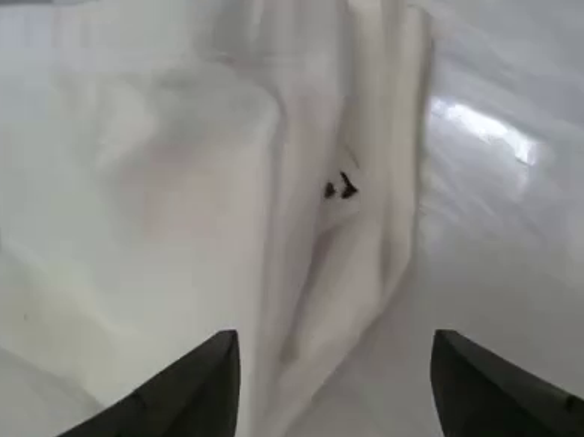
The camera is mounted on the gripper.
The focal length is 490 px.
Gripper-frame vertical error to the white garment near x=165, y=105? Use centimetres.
5.1 cm up

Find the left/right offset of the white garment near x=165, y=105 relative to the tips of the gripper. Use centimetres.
4.7 cm left

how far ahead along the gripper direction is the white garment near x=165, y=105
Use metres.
about 0.055 m

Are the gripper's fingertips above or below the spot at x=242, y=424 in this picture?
above

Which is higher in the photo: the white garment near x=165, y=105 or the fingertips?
the white garment near x=165, y=105

